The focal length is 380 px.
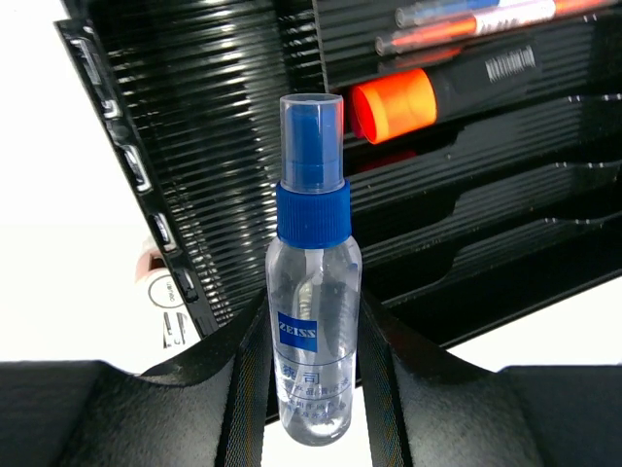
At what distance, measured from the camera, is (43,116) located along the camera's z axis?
0.526 ft

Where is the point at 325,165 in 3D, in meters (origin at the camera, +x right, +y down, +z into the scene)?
(0.002, -0.020, 0.106)

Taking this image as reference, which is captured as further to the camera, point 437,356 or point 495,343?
point 495,343

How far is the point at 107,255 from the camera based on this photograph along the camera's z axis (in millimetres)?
198

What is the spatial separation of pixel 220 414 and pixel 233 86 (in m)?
0.143

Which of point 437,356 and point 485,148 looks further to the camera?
point 485,148

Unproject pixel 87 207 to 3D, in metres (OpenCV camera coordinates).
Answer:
(-0.112, -0.015, 0.184)

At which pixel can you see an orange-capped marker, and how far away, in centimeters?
(393, 107), 16.9 centimeters

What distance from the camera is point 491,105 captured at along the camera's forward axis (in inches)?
8.01

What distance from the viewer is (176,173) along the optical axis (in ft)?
0.577

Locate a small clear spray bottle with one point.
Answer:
[312, 322]

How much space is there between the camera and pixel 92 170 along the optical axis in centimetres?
17.6

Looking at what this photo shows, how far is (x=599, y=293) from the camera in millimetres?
379

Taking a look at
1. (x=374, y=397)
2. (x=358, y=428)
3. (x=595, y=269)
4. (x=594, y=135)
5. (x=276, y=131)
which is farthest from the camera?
(x=358, y=428)

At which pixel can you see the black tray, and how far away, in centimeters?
[126,165], 13.5 centimeters

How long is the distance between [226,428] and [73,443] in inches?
1.61

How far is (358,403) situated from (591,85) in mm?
291

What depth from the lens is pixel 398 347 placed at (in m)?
0.083

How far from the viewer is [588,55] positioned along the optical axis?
22.5cm

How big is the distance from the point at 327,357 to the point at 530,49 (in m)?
0.184
